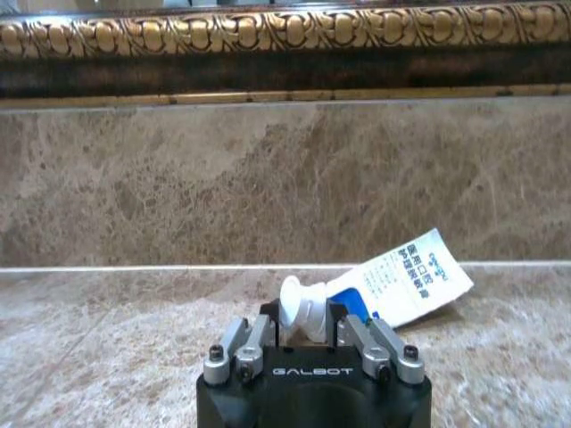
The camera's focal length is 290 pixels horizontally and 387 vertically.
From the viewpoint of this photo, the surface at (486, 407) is 0.172 meters away.
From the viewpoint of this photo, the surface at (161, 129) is 0.266 meters away.
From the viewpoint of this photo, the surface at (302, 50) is 0.237 meters away.
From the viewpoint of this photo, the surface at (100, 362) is 0.206 meters away.
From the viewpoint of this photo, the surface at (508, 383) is 0.184 meters away.
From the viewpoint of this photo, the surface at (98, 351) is 0.214 meters away.
